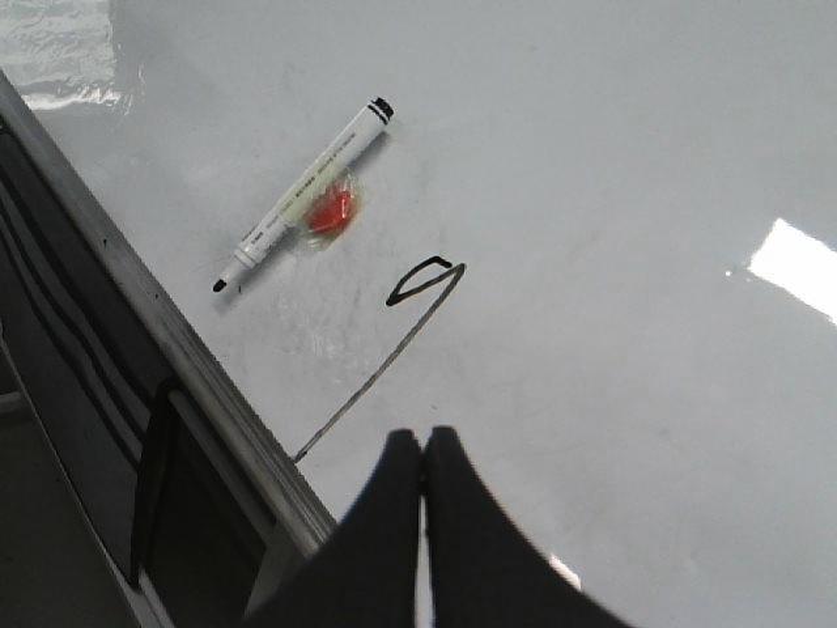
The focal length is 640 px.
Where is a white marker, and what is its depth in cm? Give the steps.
Location: (368, 124)
Edges: (215, 291), (386, 103)
Size in the image = √((386 - 215)² + (291 - 103)²) = 254 px
Actual size ≈ 14.5 cm
Depth = focal length × actual size / size in the image = 640 × 14.5 / 254 = 36.5 cm
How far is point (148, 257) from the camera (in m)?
0.403
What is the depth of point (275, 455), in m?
0.321
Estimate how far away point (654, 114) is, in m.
0.324
